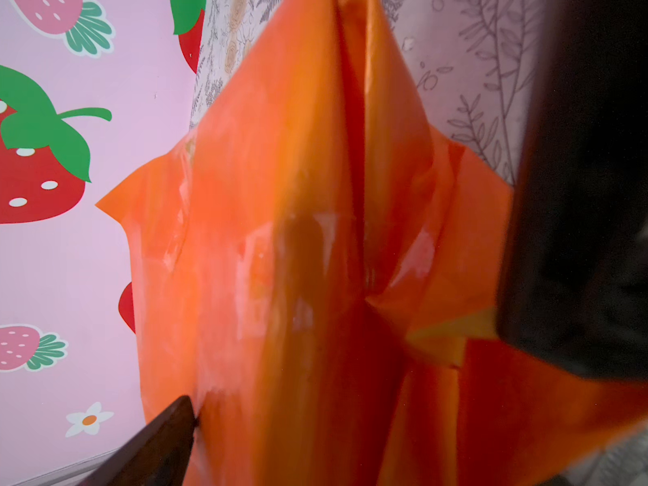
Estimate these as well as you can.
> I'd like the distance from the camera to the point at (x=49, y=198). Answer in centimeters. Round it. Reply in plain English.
The camera is separated from the point at (x=49, y=198) by 33 cm.
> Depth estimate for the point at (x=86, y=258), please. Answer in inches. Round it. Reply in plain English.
The distance between the lens and the point at (x=86, y=258) is 14 in.
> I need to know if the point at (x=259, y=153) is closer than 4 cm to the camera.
no
